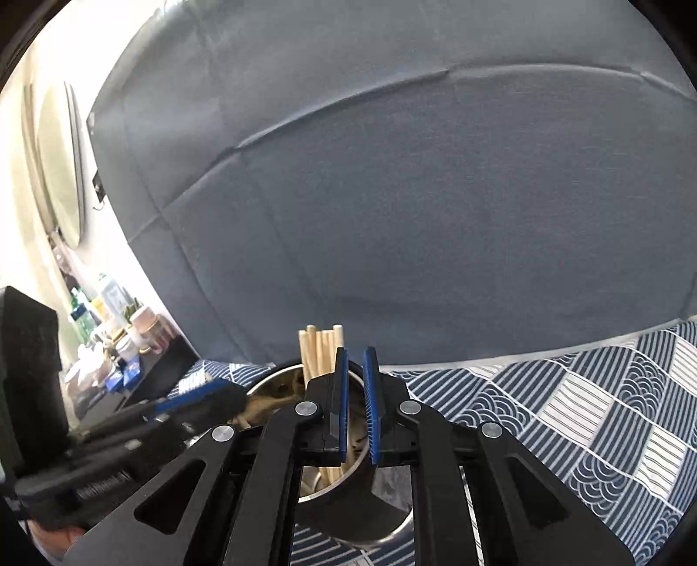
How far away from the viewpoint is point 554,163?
0.503ft

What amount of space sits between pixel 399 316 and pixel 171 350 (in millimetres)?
499

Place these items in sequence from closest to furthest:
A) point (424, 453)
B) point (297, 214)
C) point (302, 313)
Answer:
1. point (424, 453)
2. point (297, 214)
3. point (302, 313)

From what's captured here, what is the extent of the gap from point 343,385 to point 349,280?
196mm

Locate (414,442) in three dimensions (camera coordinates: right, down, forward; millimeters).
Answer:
(19, 45, 69)

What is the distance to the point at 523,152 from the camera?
0.16 metres

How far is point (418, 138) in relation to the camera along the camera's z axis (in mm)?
183

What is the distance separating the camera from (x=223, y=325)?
16.51 inches

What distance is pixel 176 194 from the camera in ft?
0.95

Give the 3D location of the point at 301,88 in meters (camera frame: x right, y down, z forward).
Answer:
(-0.040, -0.173, 0.181)

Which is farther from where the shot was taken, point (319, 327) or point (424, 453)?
point (319, 327)

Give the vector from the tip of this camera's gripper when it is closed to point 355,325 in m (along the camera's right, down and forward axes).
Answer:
(0.008, 0.006, 0.192)

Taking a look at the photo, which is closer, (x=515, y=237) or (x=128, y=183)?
(x=515, y=237)

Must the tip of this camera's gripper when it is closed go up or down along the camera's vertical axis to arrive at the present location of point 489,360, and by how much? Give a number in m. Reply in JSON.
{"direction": "down", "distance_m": 0.052}

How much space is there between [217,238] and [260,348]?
196mm

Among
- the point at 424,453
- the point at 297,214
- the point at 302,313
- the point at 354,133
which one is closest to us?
the point at 424,453

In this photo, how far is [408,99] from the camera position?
16.7cm

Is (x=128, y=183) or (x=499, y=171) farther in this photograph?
(x=128, y=183)

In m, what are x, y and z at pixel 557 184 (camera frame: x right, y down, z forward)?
(0.177, -0.089, 0.162)

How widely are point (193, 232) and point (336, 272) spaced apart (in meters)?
0.21

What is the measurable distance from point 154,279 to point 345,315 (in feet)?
1.31

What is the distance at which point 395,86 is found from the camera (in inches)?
6.40

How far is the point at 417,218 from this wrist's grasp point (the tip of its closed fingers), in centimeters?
15.0

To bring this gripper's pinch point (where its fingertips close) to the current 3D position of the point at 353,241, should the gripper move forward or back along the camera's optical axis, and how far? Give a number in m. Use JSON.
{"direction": "forward", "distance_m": 0.128}

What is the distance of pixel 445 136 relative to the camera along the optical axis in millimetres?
176

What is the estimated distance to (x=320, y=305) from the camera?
0.32 meters

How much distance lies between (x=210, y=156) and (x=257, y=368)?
13.81 inches
